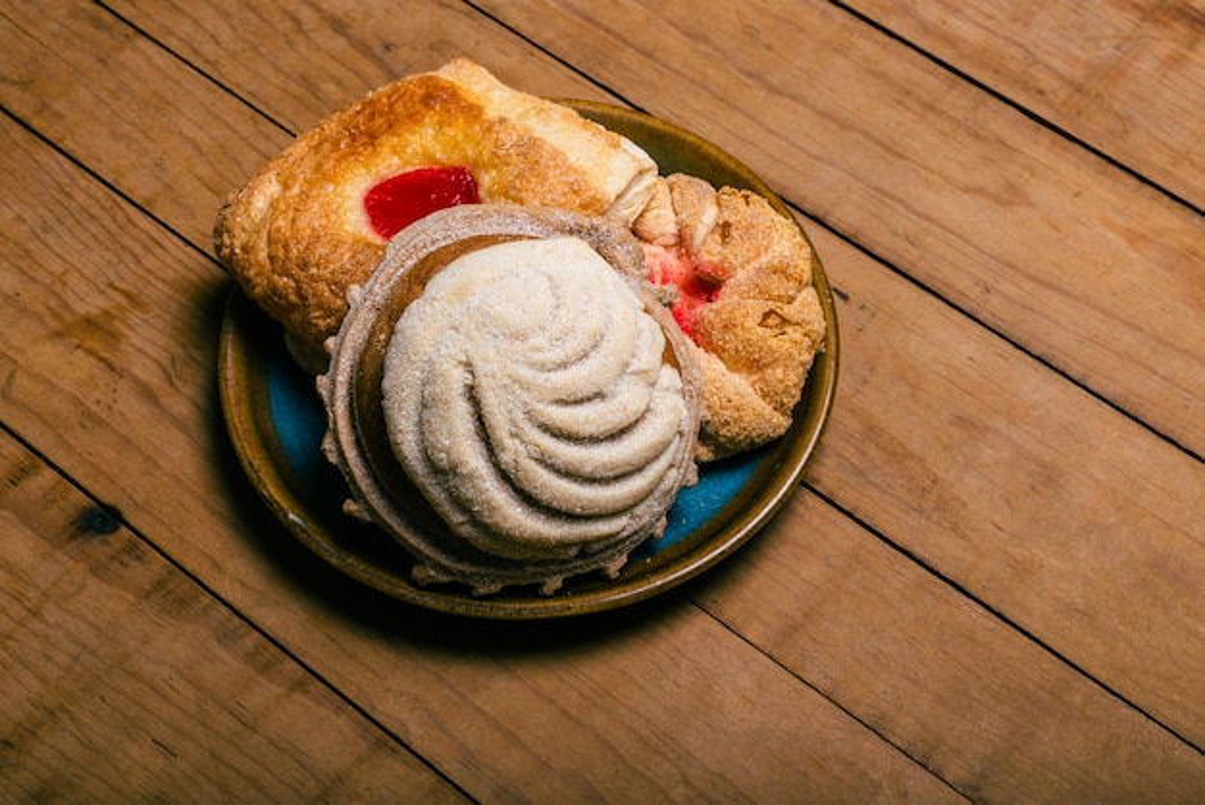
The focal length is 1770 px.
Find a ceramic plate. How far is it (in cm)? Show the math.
Position in the image: (382, 563)
Edge pixels: (249, 470), (826, 413)
Span in the image = √((826 - 249)² + (470 - 413)²) = 580 px
Actual span ≈ 19.5 cm
Depth = focal length · actual span / span in the image = 1770 · 19.5 / 580 = 59.5 cm
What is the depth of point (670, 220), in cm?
59.4
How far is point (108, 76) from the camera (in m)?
0.668
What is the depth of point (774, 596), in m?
0.626
